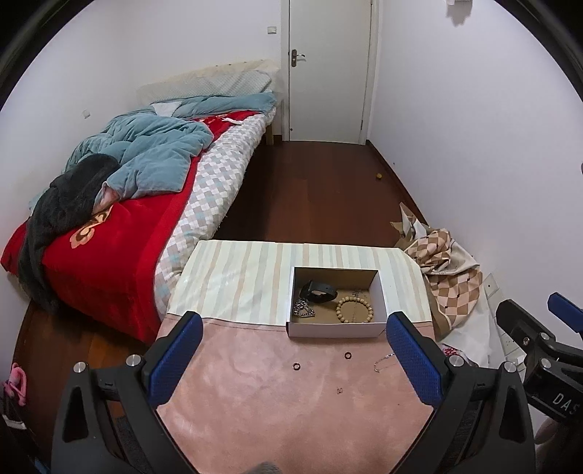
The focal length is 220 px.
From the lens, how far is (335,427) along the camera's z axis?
276 mm

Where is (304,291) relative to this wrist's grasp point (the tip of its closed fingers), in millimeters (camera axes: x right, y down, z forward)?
(22, 51, 303)

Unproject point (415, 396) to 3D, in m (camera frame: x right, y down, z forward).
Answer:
(0.225, 0.275, 0.298)

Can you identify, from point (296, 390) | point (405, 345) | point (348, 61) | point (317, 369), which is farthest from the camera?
point (348, 61)

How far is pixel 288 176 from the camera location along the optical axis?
1673 mm

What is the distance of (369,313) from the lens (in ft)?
1.38

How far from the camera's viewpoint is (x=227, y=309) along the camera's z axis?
1.414 ft

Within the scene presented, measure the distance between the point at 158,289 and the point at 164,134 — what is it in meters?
0.78

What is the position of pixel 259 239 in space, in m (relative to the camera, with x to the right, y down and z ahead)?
(-0.180, -0.044, 1.192)

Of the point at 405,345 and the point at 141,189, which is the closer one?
the point at 405,345

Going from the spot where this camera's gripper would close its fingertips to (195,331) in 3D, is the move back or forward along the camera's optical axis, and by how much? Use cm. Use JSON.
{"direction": "back", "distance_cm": 3.2}

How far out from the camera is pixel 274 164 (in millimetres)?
1825

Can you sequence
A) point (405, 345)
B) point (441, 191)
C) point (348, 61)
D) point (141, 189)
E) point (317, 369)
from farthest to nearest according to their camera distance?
point (348, 61) → point (441, 191) → point (141, 189) → point (317, 369) → point (405, 345)

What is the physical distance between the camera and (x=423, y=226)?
3.144 feet

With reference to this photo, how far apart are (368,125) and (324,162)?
2.615 ft

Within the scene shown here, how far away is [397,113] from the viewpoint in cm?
141.5

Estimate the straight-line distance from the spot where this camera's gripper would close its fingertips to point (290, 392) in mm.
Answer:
285

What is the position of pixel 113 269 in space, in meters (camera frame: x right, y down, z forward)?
(-0.454, 0.055, 0.429)

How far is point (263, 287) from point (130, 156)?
88.6cm

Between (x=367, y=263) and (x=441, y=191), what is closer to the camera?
(x=367, y=263)

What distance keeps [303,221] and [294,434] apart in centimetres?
113.2

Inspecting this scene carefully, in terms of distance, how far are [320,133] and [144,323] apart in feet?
7.62

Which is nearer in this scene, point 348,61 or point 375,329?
point 375,329

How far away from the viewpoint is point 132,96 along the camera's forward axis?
1557mm

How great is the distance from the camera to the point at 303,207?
139.7 cm

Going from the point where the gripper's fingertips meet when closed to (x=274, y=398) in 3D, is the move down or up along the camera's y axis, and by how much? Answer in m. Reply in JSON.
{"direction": "down", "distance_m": 0.220}

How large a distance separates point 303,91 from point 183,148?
1672 mm
